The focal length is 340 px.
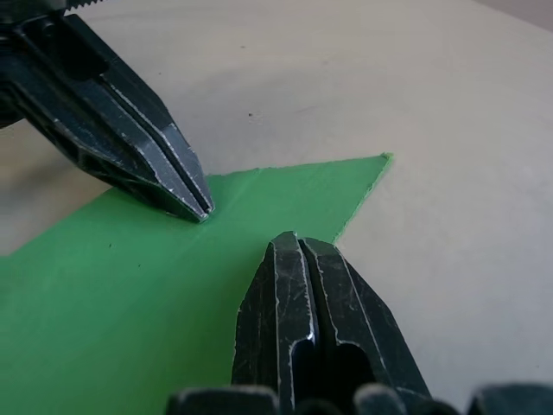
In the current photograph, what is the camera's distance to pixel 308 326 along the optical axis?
60 mm

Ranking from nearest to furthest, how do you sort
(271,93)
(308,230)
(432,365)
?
(432,365) → (308,230) → (271,93)

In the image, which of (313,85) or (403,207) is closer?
(403,207)

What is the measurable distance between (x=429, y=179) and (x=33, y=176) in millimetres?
144

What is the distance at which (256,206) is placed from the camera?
116 millimetres

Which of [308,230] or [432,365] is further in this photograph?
[308,230]

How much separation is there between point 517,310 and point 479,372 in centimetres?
2.1

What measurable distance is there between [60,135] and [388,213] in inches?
4.09

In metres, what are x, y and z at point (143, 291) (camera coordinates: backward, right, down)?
(-0.099, -0.039, 0.026)

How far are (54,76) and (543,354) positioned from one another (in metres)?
0.149

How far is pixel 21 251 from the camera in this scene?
109 millimetres

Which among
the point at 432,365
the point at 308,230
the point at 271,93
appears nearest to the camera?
the point at 432,365

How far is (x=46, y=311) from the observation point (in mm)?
96

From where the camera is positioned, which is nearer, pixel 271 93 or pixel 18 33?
pixel 18 33

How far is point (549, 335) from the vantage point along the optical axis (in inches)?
3.32

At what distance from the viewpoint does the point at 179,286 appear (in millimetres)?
100

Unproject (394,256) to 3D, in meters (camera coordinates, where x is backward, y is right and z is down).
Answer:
(-0.101, 0.035, 0.015)

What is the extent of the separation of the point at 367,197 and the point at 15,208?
0.399 feet

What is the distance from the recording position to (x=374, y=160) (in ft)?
0.407

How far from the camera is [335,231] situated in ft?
0.351

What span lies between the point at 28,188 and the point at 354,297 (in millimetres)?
121

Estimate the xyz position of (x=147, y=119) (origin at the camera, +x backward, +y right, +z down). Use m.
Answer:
(-0.100, -0.038, -0.025)

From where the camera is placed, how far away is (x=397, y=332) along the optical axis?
63mm
